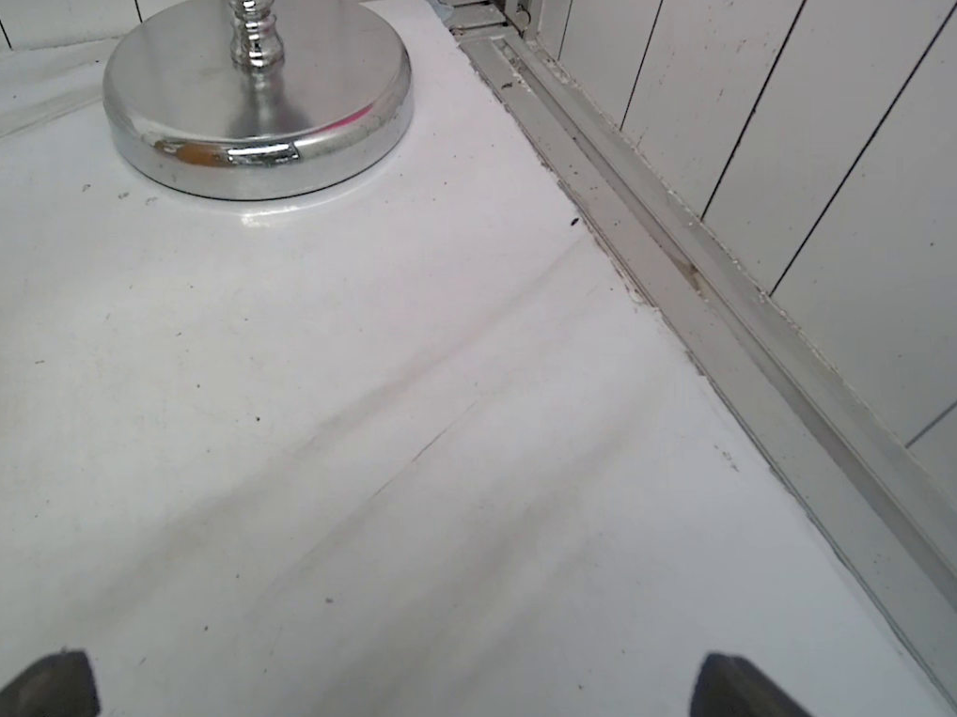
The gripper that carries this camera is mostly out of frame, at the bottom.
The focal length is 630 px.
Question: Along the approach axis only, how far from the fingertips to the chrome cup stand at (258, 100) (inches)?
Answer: Approx. 9.5 inches.

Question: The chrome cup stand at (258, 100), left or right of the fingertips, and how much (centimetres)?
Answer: Close to 6.8 centimetres to the left.

